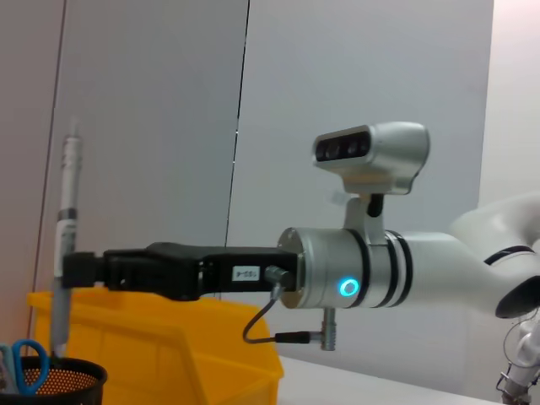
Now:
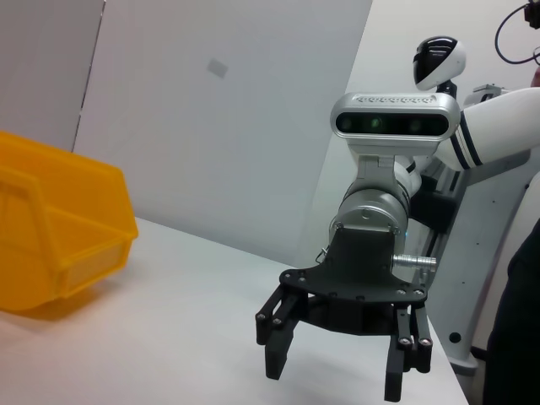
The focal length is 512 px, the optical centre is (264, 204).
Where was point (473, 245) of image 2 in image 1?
out of view
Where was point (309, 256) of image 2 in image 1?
[485, 384]
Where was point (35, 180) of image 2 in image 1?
[182, 328]
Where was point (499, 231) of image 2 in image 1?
out of view
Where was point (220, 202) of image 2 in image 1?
[366, 331]
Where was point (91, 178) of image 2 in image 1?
[234, 321]
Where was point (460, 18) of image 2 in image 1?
out of view
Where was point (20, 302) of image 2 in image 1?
out of view
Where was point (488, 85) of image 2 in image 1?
out of view
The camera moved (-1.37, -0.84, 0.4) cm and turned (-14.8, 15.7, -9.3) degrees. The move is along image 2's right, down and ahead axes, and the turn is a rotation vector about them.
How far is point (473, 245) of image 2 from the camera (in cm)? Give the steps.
Match in image 1: out of view, so can't triangulate
Estimated depth ≈ 190.4 cm
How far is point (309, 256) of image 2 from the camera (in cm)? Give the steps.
Match in image 1: (485, 384)
Lens distortion: small
Corrected for the turn = (485, 384) rotated by (14.8, -15.7, 9.3) degrees = (308, 256)
Parallax in x = 308 − 309 = -1 px, too small to triangulate
Estimated depth ≈ 228.1 cm
